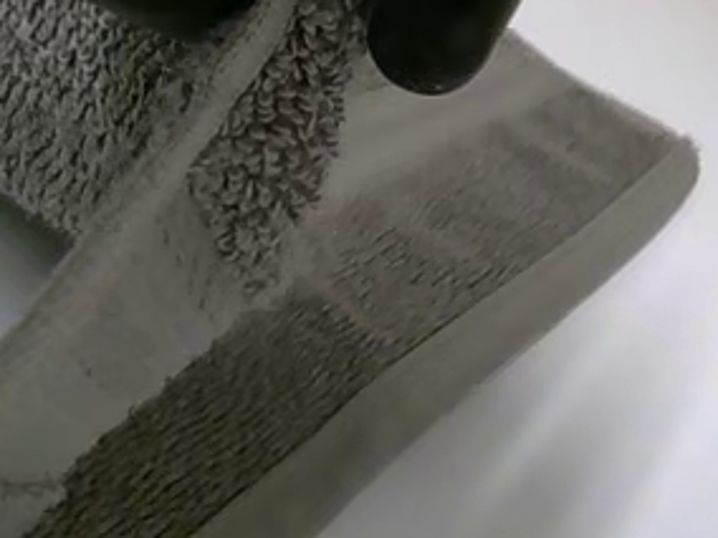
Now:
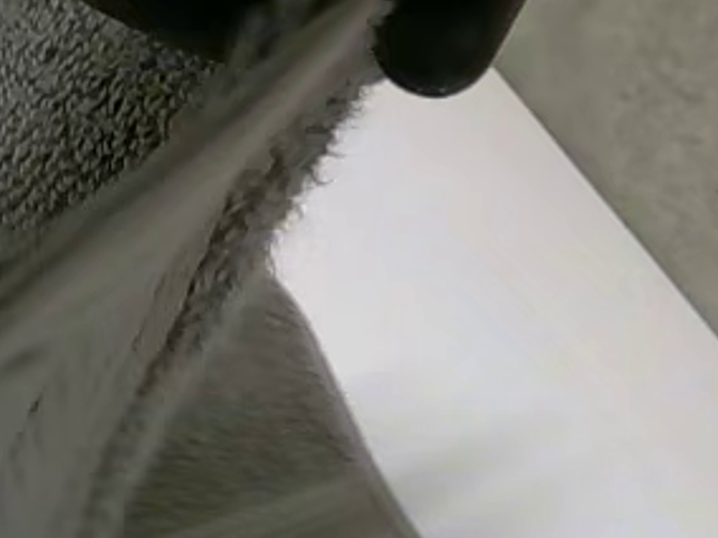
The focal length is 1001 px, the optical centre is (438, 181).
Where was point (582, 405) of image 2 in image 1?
[640, 14]
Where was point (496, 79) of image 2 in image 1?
out of view
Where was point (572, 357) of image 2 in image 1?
out of view
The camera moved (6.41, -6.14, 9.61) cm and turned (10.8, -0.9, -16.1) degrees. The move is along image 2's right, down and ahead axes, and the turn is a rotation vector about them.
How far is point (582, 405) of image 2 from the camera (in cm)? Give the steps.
In image 1: (640, 14)
Lens distortion: small
Corrected for the turn = (640, 14) rotated by (-10.8, 0.9, 16.1) degrees = (667, 266)
Shift in y = 266 - 405 = -139 px
Pixels from centre = 266 - 181 = 85 px
Depth = (focal length * move down - pixels from centre * move ahead) / shift = (1001 * (-6.14) - 85 * 9.61) / (-139) = (-6146.14 - 816.85) / (-139) = -6962.99 / (-139) = 50.1 cm
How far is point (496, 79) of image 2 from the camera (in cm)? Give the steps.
In image 1: out of view, so can't triangulate
Estimated depth ~ 69.1 cm
